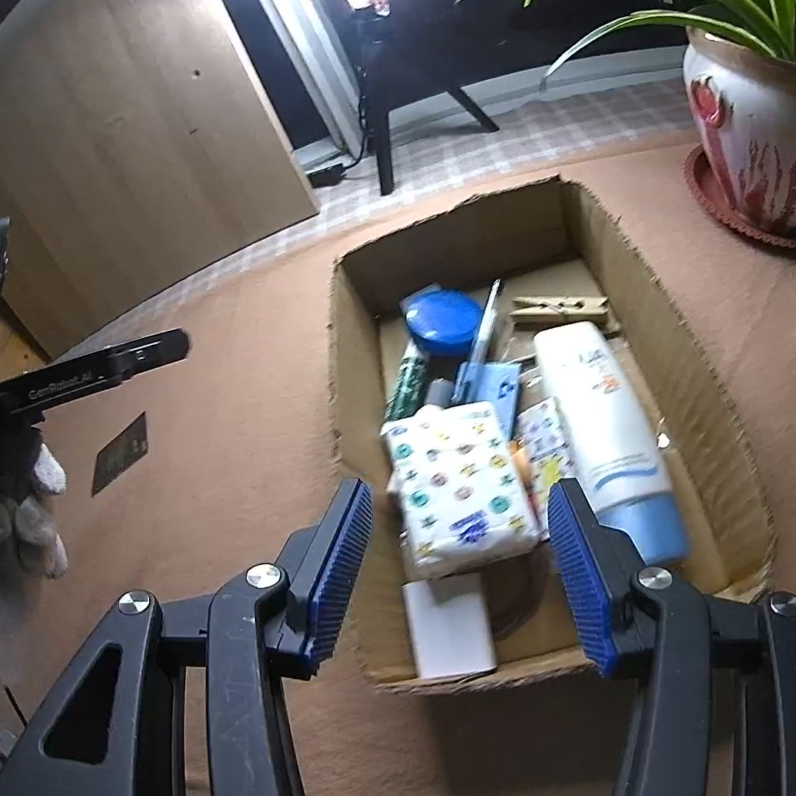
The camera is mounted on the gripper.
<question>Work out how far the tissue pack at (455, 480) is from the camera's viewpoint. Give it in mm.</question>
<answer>roughly 200 mm</answer>
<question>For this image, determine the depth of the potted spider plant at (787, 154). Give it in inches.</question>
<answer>roughly 8 in</answer>
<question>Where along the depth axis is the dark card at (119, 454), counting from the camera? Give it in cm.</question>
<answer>roughly 36 cm</answer>
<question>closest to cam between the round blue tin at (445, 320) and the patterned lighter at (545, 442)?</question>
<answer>the patterned lighter</answer>
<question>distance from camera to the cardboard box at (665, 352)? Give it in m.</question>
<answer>roughly 0.22 m</answer>
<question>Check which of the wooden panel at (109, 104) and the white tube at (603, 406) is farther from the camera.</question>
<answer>the wooden panel</answer>
